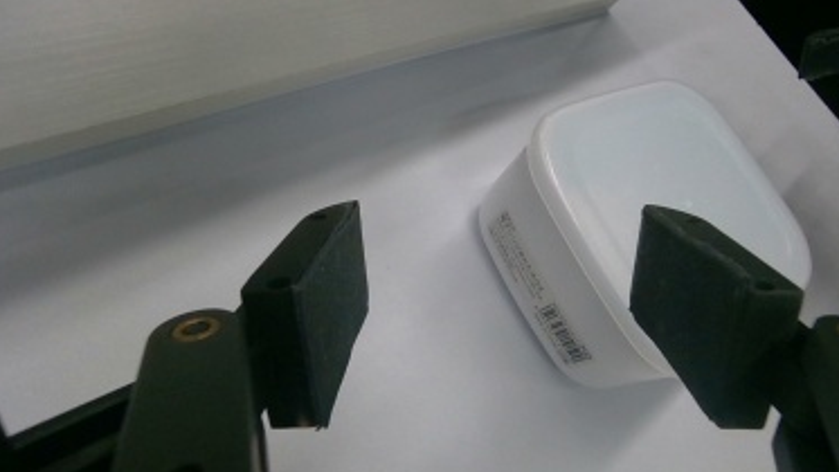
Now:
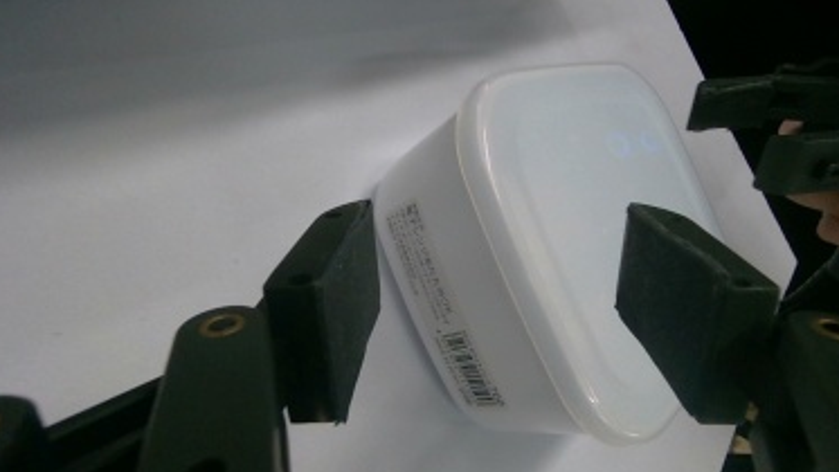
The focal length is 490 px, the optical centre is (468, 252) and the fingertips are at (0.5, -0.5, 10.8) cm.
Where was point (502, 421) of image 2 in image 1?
[596, 374]
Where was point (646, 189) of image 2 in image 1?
[705, 186]
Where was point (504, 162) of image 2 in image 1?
[565, 173]
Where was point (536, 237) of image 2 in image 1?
[596, 224]
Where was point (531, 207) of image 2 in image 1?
[590, 203]
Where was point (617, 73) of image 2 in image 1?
[666, 88]
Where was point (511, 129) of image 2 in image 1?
[569, 148]
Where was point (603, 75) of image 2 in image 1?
[654, 92]
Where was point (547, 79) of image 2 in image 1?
[596, 105]
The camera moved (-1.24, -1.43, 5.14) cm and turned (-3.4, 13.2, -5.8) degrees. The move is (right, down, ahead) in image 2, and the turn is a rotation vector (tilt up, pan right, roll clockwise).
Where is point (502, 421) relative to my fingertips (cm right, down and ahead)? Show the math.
In image 1: (596, 374)
Lens distortion: small
Without the rotation = (596, 374) rotated by (3.4, -13.2, 5.8) degrees = (469, 347)
Parallax in y = 347 - 421 = -74 px
Pixels from centre = 347 - 252 = 95 px
Depth = (focal length · move down - pixels from centre · move ahead) / parallax = (490 · (-1.43) - 95 · 5.14) / (-74) = (-700.7 - 488.3) / (-74) = -1189 / (-74) = 16.1 cm
Right of the camera = (x - centre x) · depth / focal length = (502 - 468) · 16.1 / 490 = 1.1 cm
Down from the camera = (y - centre y) · depth / focal length = (421 - 252) · 16.1 / 490 = 5.6 cm
Offset = (right, down, depth) - fingertips = (1.1, 5.6, 16.1) - (0.5, -0.5, 10.8) = (0.6, 6.1, 5.3) cm
Between the fingers? no
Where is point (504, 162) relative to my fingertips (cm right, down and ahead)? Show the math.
In image 1: (565, 173)
Lens distortion: small
Without the rotation = (565, 173) rotated by (3.4, -13.2, 5.8) degrees = (460, 149)
Parallax in x = 460 - 504 = -44 px
Pixels from centre = 460 - 468 = -8 px
Depth = (focal length · move right - pixels from centre · move ahead) / parallax = (490 · (-1.24) - (-8) · 5.14) / (-44) = (-607.6 - (-41.12)) / (-44) = -566.48 / (-44) = 12.9 cm
Right of the camera = (x - centre x) · depth / focal length = (504 - 468) · 12.9 / 490 = 0.9 cm
Down from the camera = (y - centre y) · depth / focal length = (162 - 252) · 12.9 / 490 = -2.4 cm
Offset = (right, down, depth) - fingertips = (0.9, -2.4, 12.9) - (0.5, -0.5, 10.8) = (0.4, -1.9, 2.1) cm
Between the fingers? no
